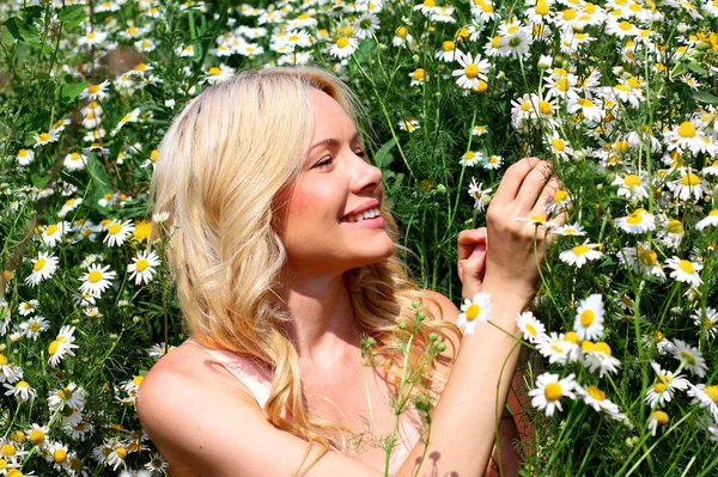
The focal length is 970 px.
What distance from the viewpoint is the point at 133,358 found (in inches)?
97.9

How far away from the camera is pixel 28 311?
7.82 feet

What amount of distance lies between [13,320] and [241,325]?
678 mm

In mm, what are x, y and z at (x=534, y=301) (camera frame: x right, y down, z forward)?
(332, 120, 1845)

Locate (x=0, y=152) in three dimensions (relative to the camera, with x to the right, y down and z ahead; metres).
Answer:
(-0.93, -0.22, 2.54)

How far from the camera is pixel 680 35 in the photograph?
7.06 feet

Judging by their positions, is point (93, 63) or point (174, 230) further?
point (93, 63)

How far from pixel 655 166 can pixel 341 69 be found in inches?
54.7

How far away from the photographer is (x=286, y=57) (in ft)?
10.2

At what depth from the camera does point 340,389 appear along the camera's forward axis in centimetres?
222

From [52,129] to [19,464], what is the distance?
3.39ft

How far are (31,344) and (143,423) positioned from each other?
0.51m

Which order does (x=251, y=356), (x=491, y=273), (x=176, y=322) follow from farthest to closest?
(x=176, y=322) → (x=251, y=356) → (x=491, y=273)

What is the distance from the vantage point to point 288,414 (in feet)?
6.84

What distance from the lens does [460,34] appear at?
241cm

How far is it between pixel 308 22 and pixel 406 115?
0.64 meters

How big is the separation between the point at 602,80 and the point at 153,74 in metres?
1.57

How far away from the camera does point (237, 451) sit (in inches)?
73.0

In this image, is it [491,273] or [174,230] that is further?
[174,230]

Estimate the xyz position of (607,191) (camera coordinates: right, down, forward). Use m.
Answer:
(0.43, -0.08, 1.68)

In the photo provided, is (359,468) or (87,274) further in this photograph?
(87,274)

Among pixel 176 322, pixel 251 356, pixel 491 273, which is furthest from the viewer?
pixel 176 322

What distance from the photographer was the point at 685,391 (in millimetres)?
1694
